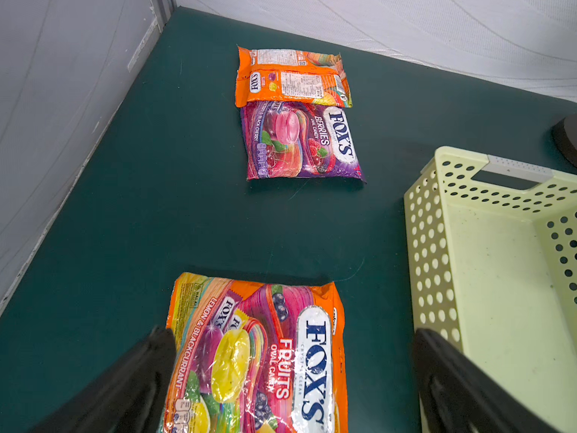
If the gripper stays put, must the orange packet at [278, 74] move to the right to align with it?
yes
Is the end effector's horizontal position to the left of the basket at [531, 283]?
yes
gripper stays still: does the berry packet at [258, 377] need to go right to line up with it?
yes
